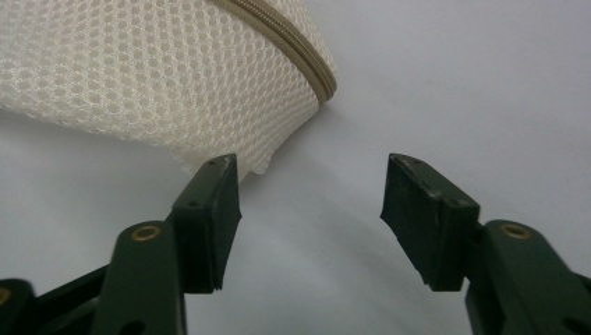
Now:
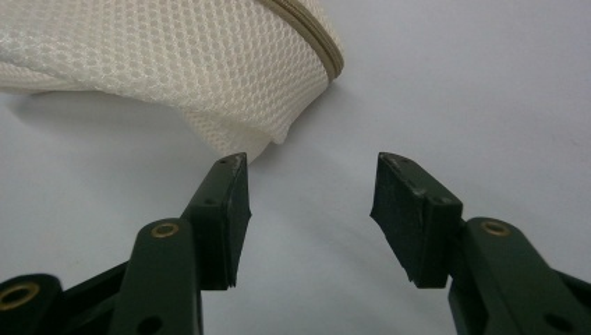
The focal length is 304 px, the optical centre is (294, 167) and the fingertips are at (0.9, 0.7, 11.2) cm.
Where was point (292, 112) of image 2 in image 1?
[274, 141]
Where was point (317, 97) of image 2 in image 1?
[306, 120]
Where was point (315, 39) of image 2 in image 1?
[303, 60]
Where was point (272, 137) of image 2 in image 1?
[249, 169]
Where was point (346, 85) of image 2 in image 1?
[340, 107]
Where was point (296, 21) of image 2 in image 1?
[281, 40]
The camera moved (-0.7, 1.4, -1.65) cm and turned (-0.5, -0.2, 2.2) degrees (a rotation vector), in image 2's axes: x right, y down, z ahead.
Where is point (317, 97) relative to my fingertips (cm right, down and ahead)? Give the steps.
Same point in image 1: (306, 120)
Lens distortion: small
With the camera's turn undone = (306, 120) rotated by (0.5, 0.2, -2.2) degrees = (305, 117)
Parallax in y = 117 - 97 = 20 px
Pixels from centre = 117 - 167 = -50 px
Depth = (focal length × move down - pixels from centre × move ahead) / parallax = (304 × 1.4 - (-50) × (-1.65)) / 20 = (425.6 - 82.5) / 20 = 343.1 / 20 = 17.2 cm
Right of the camera = (x - centre x) × depth / focal length = (317 - 294) × 17.2 / 304 = 1.3 cm
Down from the camera = (y - centre y) × depth / focal length = (97 - 167) × 17.2 / 304 = -4.0 cm
Offset = (right, down, depth) - fingertips = (1.3, -4.0, 17.2) - (0.9, 0.7, 11.2) = (0.4, -4.7, 6.0) cm
Is that point where the fingertips would close? no
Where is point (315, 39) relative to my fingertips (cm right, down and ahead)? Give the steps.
Same point in image 1: (303, 60)
Lens distortion: small
With the camera's turn undone = (303, 60) rotated by (0.5, 0.2, -2.2) degrees = (300, 57)
Parallax in y = 57 - 39 = 18 px
Pixels from centre = 57 - 167 = -110 px
Depth = (focal length × move down - pixels from centre × move ahead) / parallax = (304 × 1.4 - (-110) × (-1.65)) / 18 = (425.6 - 181.5) / 18 = 244.1 / 18 = 13.6 cm
Right of the camera = (x - centre x) × depth / focal length = (315 - 294) × 13.6 / 304 = 0.9 cm
Down from the camera = (y - centre y) × depth / focal length = (39 - 167) × 13.6 / 304 = -5.7 cm
Offset = (right, down, depth) - fingertips = (0.9, -5.7, 13.6) - (0.9, 0.7, 11.2) = (0.0, -6.4, 2.4) cm
Is that point where the fingertips would close? no
